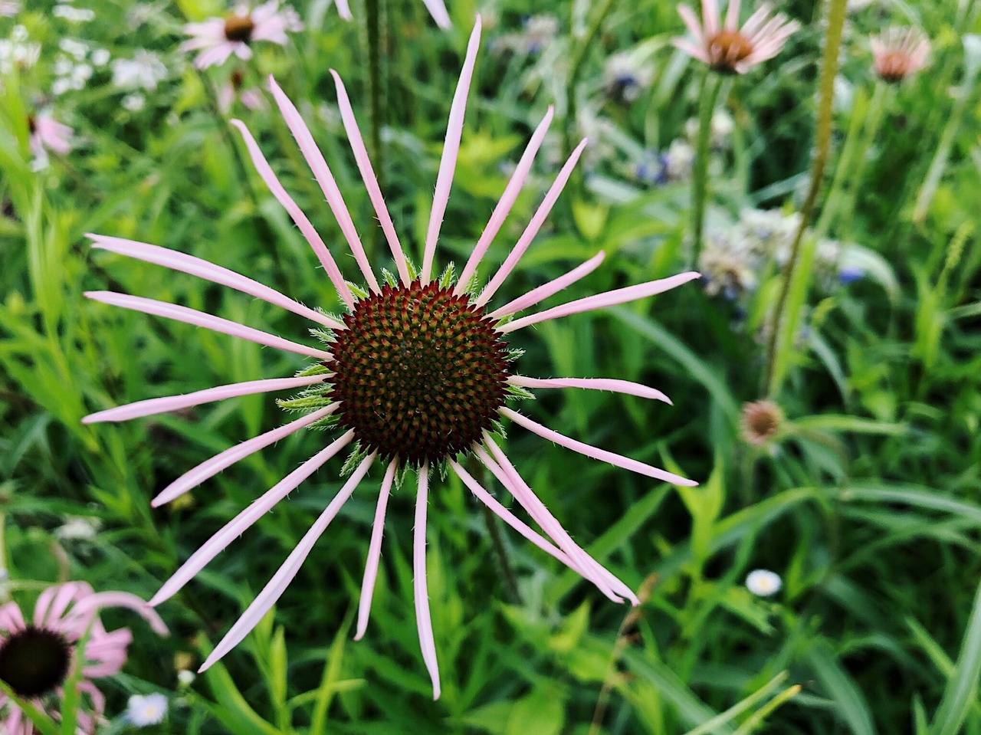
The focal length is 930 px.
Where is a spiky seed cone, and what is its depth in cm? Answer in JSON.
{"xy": [418, 373], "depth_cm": 14.4}
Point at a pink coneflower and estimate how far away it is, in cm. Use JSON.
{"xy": [393, 371], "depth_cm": 14.3}
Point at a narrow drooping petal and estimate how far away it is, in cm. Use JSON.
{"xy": [451, 149], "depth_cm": 13.8}
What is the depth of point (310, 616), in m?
0.21
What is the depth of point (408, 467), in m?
0.14
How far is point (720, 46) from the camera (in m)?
0.19
